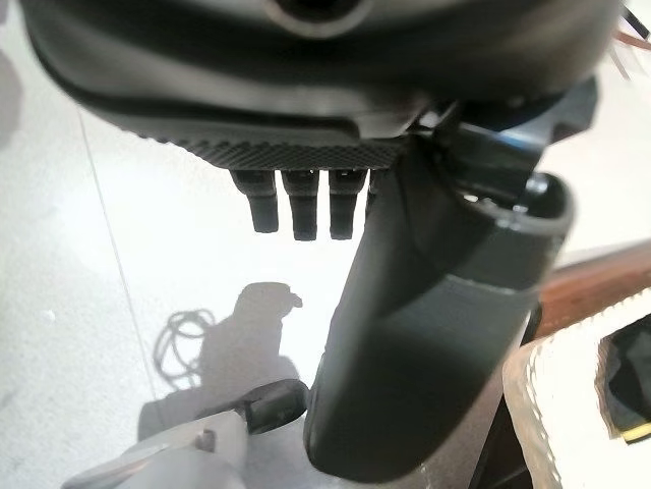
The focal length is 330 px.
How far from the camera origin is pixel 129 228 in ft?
1.91

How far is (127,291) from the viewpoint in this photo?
544 mm

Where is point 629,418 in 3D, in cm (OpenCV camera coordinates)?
(28.7, 17.2, 31.9)

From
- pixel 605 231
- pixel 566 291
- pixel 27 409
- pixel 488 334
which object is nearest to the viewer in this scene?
pixel 488 334

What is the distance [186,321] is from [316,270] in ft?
0.81

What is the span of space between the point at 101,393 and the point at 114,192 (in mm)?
336

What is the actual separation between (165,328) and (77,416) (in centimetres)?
15.6

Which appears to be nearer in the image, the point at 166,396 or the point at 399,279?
the point at 399,279

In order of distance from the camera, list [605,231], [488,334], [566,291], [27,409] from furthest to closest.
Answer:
[605,231] → [27,409] → [566,291] → [488,334]

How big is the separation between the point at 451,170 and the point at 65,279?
0.64 meters

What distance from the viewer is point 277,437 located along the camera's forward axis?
22.64 inches

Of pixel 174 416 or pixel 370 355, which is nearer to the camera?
pixel 370 355

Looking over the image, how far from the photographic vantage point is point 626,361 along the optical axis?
0.32m

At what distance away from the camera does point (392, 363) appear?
0.07m

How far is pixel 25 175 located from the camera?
567mm

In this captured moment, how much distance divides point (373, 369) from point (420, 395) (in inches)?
0.43

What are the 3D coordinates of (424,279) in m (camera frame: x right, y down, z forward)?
(0.016, 0.007, 0.060)

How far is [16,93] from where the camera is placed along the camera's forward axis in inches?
24.12

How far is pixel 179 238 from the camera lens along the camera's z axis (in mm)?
604

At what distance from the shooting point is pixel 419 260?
6.0 cm

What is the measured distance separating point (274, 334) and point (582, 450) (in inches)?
17.59

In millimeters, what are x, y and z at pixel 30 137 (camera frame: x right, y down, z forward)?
(-545, -186, 593)

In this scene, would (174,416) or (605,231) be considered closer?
(174,416)
